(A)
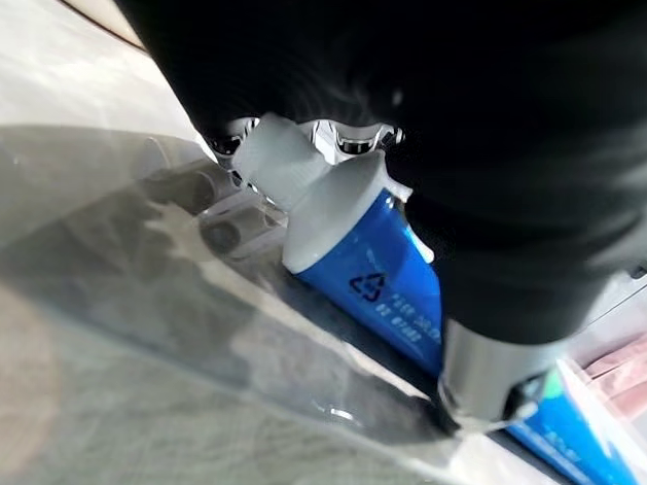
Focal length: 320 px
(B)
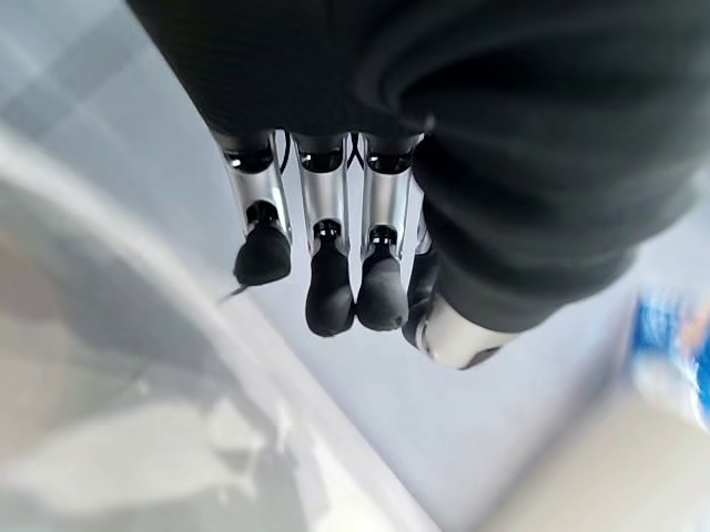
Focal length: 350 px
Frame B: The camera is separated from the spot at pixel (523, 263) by 7.0 centimeters.
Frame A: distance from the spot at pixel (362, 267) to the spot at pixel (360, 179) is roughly 3.2 centimeters
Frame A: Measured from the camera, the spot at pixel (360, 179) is 10.8 centimeters away.
